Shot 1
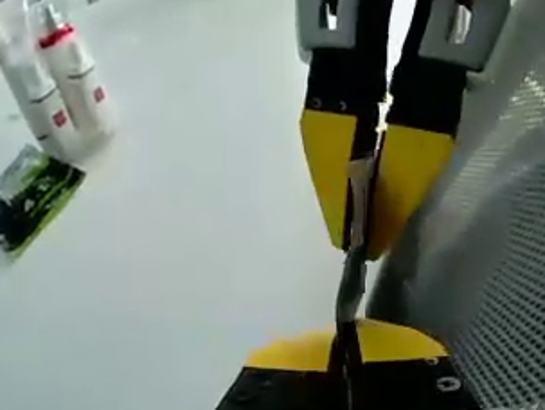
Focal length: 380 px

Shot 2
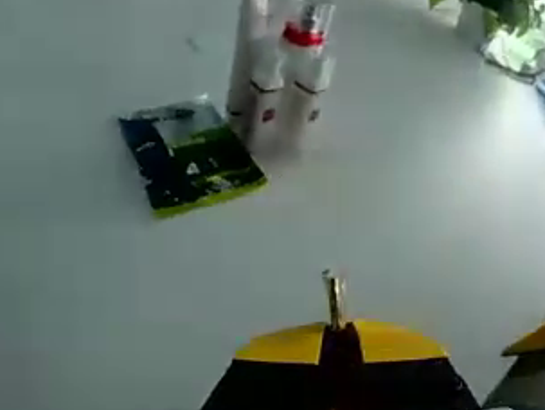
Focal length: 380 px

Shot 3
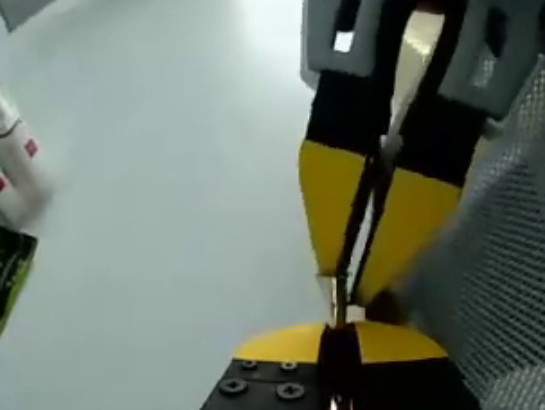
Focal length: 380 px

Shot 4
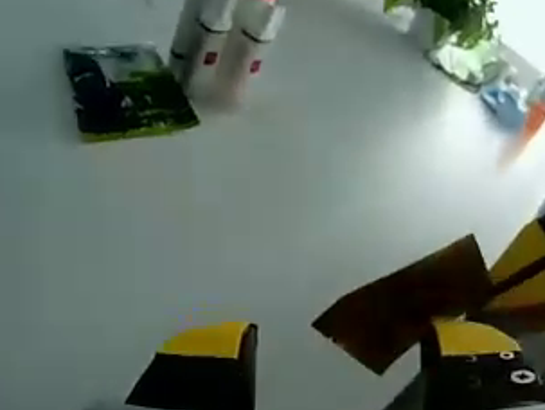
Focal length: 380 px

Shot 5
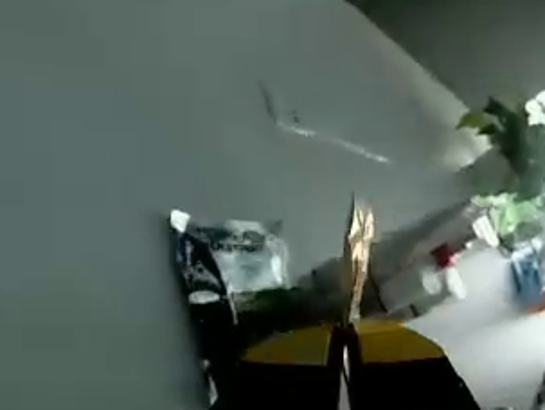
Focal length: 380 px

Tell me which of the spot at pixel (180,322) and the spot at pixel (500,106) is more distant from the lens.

The spot at pixel (500,106)

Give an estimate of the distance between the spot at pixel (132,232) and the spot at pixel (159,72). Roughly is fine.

17 cm

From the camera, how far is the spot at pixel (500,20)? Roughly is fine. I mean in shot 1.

9 cm

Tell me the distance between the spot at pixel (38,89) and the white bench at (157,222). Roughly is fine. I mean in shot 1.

19 cm

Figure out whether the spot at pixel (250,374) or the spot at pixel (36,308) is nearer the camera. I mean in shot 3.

The spot at pixel (250,374)

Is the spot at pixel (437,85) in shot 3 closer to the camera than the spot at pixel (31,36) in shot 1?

Yes

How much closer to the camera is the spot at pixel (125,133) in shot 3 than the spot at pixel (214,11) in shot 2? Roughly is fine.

29 cm

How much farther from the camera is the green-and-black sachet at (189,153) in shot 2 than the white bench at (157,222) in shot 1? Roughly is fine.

9 cm

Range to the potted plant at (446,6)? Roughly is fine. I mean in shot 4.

95 cm

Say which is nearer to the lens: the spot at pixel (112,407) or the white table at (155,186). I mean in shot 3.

The spot at pixel (112,407)

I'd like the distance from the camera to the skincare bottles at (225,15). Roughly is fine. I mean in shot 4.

32 cm

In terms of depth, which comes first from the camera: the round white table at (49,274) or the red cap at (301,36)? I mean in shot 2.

The round white table

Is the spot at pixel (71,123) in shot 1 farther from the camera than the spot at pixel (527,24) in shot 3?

Yes

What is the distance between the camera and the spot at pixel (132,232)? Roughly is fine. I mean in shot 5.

26 cm

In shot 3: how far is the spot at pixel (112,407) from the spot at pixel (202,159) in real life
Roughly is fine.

22 cm

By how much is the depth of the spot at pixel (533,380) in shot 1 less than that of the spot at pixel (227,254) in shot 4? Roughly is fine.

17 cm

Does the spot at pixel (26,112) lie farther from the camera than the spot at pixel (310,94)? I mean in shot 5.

No

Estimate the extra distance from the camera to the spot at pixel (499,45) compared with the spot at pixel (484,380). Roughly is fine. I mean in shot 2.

65 cm

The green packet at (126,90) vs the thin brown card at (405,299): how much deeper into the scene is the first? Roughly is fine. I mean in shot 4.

21 cm

